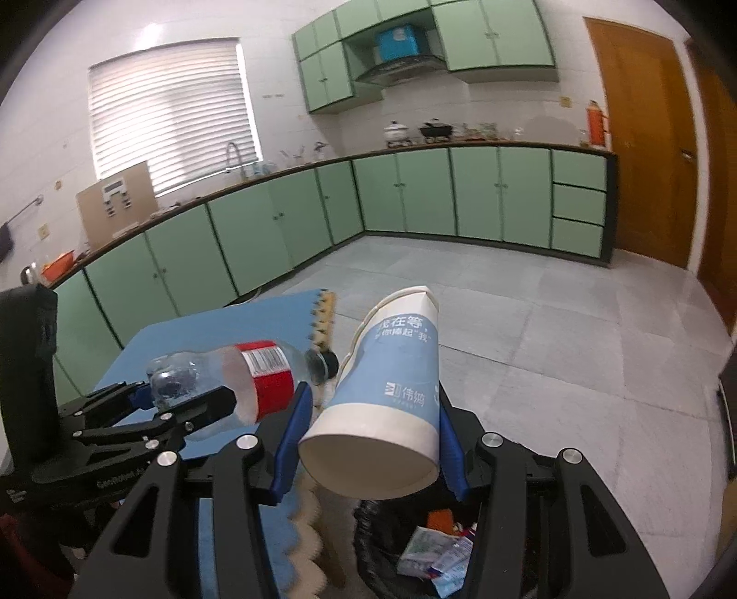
In this photo, of the point at (289, 446) and the point at (531, 218), the more distant one is the point at (531, 218).
The point at (156, 355) appears at a camera distance of 0.46 meters.
The depth of the point at (292, 149) exceeds that of the point at (525, 110) by 0.77 meters.
The picture puts the point at (534, 182) at a depth of 1.46 meters.
In this image, the depth of the point at (154, 269) is roughly 1.28 meters.
